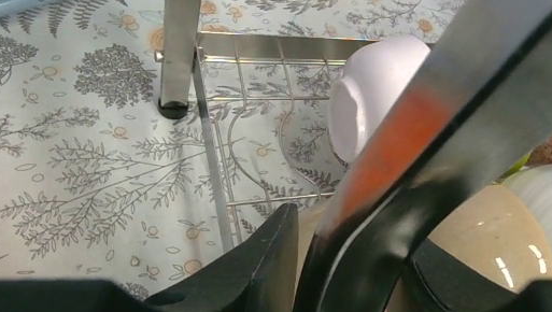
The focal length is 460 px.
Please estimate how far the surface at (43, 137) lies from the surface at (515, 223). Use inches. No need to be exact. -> Measured point to point, the surface at (43, 137) and the surface at (515, 223) are 13 in apart.
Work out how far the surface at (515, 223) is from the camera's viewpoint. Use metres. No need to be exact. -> Along the camera's viewing axis, the surface at (515, 223) is 0.24 m out.
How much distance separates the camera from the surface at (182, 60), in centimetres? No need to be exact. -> The camera sees the surface at (182, 60) at a depth of 33 cm.
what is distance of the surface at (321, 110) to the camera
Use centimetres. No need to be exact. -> Relative to the camera, the surface at (321, 110) sits at a depth of 42 cm.
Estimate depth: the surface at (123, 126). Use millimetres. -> From the viewpoint of this photo, the surface at (123, 126) is 368 mm away.
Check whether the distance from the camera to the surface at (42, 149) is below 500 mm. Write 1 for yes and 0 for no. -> 1
